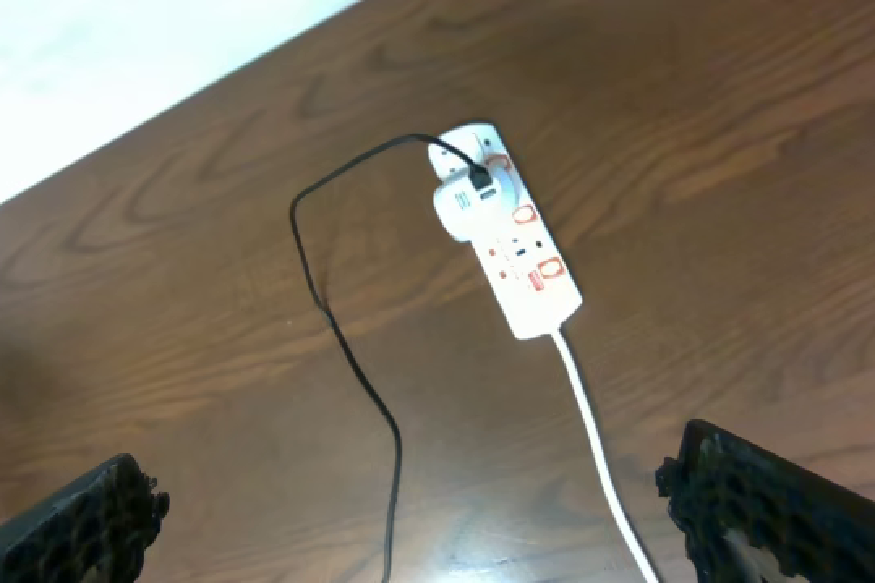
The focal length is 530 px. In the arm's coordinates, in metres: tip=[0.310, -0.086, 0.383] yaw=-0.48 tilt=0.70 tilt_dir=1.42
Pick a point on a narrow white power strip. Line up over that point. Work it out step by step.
Narrow white power strip: pixel (488, 212)
Going straight down, the gripper lands at: (510, 424)
Gap right in the image ≈ -0.007 m
Gap up in the image ≈ 0.177 m
Image right, in the arm's axes = (cos(yaw), sin(yaw)) = (cos(-0.48), sin(-0.48)) = (0.887, -0.462)
Image up, in the arm's axes = (-sin(yaw), cos(yaw)) = (0.462, 0.887)
Move = gap right · image right + gap up · image up = -0.007 · (0.887, -0.462) + 0.177 · (0.462, 0.887) = (0.076, 0.160) m
Goal = tip + move = (0.310, -0.086) + (0.076, 0.160) = (0.386, 0.074) m
Distance to move = √(0.076² + 0.160²) = 0.177 m
Lined up to begin with (within 0.02 m)? 0.177 ≥ 0.02, so no
